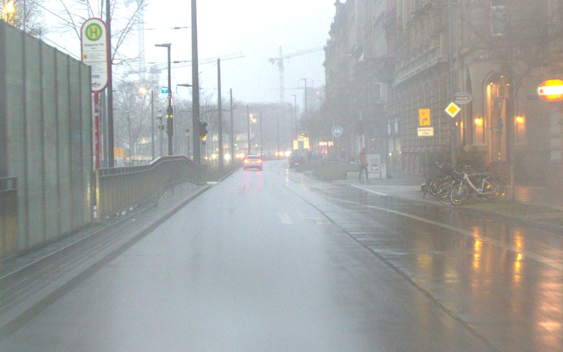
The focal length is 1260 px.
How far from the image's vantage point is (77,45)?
23.7m

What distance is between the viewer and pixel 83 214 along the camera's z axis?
18610 millimetres

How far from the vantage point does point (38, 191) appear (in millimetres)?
15037

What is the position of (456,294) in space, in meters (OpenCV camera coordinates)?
(6.13, 4.12, 44.18)

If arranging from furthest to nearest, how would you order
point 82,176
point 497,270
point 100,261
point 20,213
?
point 497,270 > point 82,176 > point 100,261 > point 20,213

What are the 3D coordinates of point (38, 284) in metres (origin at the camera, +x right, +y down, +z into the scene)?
(-2.57, 1.14, 13.30)

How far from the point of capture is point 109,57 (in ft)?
77.1

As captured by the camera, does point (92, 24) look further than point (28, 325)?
Yes

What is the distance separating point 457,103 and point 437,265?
6.13 meters

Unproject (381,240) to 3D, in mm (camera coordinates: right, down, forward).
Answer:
(3669, 2371, 46209)

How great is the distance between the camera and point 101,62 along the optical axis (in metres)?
23.5

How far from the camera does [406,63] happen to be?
145 feet

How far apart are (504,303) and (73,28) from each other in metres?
22.4

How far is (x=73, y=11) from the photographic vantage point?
1036 inches

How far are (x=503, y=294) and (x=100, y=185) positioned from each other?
2557 centimetres

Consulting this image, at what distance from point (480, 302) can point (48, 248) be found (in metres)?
29.8

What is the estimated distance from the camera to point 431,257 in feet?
151

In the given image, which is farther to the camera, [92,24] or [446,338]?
[446,338]

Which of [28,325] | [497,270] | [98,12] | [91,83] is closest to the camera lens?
[28,325]

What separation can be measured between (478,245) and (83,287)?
104 feet

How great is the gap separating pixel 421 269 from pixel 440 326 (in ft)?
7.11

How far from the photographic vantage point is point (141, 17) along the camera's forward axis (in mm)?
26463

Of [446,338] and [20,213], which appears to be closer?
[20,213]
